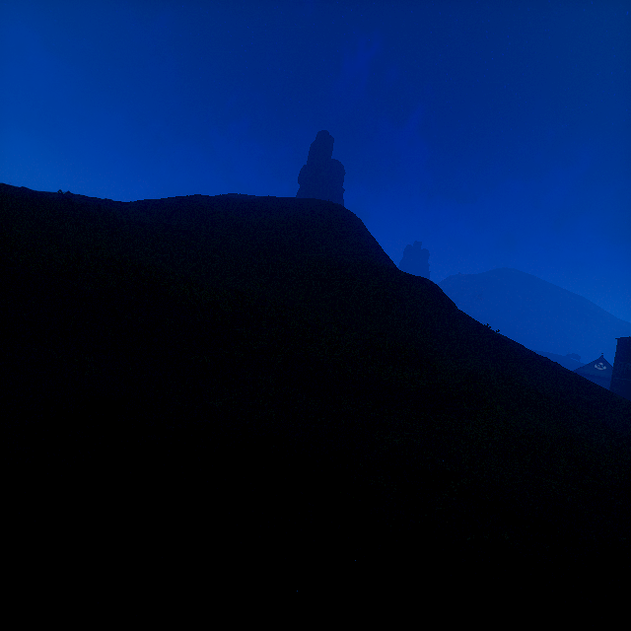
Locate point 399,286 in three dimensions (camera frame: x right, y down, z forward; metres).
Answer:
(7.37, -2.54, 27.58)

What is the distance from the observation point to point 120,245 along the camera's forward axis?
800 inches

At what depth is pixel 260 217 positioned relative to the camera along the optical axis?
37.2 m

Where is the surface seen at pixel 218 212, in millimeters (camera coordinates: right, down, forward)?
(-10706, -11358, 34781)

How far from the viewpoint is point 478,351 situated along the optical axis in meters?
27.8

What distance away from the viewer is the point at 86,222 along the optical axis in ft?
66.2

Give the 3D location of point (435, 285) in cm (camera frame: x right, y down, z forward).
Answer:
(1224, -307, 3225)

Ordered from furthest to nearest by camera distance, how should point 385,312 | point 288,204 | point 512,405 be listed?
point 288,204
point 385,312
point 512,405

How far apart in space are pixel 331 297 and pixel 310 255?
8359 millimetres

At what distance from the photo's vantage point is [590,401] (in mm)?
25703

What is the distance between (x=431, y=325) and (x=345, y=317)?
1021 cm

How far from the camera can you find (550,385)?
2495cm

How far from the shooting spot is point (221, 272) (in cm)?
2316

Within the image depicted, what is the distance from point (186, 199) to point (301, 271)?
64.4 feet

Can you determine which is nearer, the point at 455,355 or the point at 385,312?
the point at 385,312

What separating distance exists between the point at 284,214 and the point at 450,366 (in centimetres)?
2818

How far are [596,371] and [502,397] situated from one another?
80466mm

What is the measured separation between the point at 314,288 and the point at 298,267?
163 inches

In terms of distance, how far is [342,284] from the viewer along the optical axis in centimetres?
2441

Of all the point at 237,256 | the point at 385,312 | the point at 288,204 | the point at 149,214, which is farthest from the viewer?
the point at 288,204

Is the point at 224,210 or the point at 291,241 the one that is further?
the point at 224,210

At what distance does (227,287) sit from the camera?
2038cm

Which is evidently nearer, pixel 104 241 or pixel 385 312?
pixel 104 241
